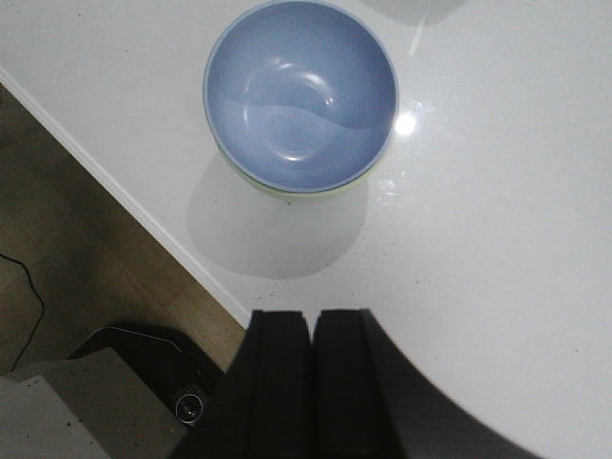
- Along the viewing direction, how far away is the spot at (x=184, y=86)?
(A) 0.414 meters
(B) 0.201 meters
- A
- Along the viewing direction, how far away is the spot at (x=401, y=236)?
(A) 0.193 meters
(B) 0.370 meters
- B
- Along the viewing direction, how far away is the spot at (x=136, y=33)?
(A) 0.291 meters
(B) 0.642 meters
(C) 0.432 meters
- C
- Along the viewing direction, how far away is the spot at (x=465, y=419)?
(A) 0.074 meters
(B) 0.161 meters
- A
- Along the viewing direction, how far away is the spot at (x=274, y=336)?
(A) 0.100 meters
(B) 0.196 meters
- A
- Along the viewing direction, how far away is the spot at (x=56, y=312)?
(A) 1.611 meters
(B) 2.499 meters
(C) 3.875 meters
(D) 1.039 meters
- D
